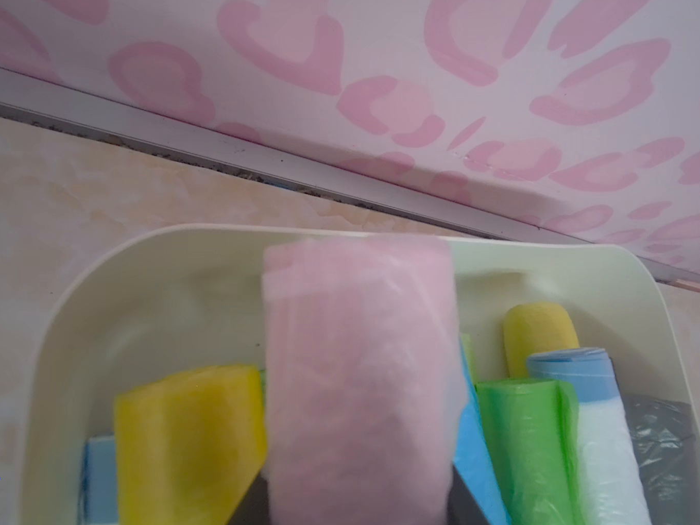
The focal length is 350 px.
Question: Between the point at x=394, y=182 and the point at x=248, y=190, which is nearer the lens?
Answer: the point at x=248, y=190

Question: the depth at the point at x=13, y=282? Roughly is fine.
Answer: about 170 millimeters

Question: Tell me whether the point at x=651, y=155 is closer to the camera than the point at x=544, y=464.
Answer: no

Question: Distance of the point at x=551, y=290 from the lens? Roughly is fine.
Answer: about 287 millimeters

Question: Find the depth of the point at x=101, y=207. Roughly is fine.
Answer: about 191 millimeters

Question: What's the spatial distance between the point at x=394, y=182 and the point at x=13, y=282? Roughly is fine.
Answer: about 246 millimeters

